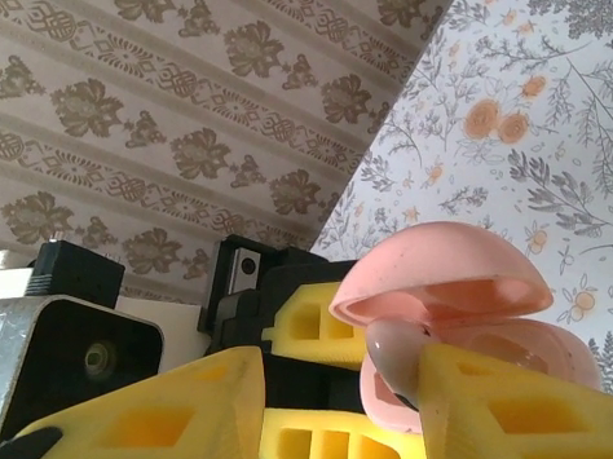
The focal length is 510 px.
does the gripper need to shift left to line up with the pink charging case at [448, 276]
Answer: No
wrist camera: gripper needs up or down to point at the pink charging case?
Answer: Up
